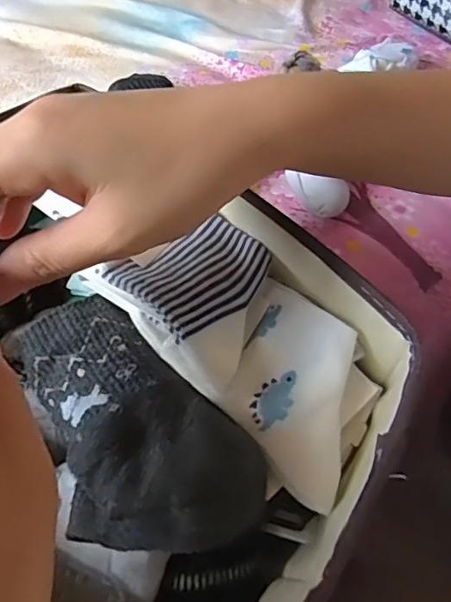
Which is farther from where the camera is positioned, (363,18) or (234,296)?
(363,18)

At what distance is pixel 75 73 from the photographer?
557 mm

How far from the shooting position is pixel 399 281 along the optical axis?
0.42m

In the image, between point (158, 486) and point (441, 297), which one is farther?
point (441, 297)

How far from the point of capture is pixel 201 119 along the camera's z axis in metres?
0.17

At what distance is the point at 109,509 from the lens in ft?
0.74

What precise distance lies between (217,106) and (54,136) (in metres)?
0.06

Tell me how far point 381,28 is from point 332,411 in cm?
56.3

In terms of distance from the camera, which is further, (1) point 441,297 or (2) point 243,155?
(1) point 441,297

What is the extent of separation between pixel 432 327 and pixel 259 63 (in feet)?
1.18

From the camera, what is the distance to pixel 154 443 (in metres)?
0.24

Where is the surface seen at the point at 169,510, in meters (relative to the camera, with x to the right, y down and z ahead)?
(-0.020, 0.077, 0.221)

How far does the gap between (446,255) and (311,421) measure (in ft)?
0.84

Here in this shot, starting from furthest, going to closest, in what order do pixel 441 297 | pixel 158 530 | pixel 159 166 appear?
pixel 441 297
pixel 158 530
pixel 159 166

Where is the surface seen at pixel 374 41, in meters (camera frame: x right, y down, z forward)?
(0.191, -0.331, 0.571)

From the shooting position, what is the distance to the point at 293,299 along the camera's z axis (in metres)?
0.27

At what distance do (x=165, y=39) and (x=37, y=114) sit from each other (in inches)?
19.39

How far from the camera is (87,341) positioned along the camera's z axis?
0.881ft

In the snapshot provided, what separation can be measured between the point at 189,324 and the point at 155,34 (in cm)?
48.6

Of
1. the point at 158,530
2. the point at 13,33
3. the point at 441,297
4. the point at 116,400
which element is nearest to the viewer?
the point at 158,530

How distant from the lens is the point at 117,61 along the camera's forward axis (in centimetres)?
55.9

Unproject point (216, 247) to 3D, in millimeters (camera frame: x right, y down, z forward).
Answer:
(-4, -32, 279)

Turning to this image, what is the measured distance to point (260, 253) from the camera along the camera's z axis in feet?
0.92
